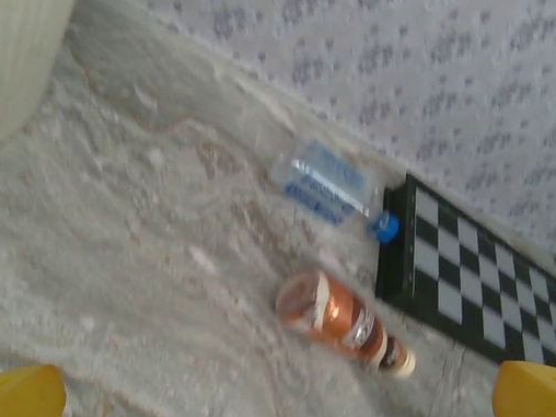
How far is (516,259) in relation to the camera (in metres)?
0.64

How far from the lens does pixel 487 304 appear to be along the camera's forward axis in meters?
0.54

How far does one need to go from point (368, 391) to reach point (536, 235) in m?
0.56

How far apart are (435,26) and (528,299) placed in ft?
1.28

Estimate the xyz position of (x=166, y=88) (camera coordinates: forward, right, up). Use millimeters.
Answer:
(466, -120, 129)

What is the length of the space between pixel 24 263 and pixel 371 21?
0.44m

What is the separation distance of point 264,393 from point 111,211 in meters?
0.21

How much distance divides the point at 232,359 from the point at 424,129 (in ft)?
1.43

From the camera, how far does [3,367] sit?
27.5cm

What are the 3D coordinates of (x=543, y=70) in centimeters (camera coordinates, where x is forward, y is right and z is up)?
(53.3, 32.4, 16.8)

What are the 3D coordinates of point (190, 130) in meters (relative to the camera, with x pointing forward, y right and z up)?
(0.457, -0.092, 0.082)

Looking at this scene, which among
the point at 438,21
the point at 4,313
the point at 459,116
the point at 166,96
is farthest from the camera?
the point at 459,116

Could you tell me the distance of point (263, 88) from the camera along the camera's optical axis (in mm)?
560

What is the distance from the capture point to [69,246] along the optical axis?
0.33 metres

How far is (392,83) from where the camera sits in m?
0.57

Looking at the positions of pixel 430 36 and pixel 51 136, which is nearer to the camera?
pixel 51 136

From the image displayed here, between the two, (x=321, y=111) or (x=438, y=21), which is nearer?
(x=438, y=21)

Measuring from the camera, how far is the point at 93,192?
1.198 feet

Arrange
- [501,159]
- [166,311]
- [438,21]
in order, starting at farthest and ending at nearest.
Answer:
[501,159] → [438,21] → [166,311]

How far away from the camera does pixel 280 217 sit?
0.47m

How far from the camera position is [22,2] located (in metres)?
0.23

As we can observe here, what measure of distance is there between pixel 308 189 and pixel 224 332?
175 millimetres

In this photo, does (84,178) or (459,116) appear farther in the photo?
(459,116)
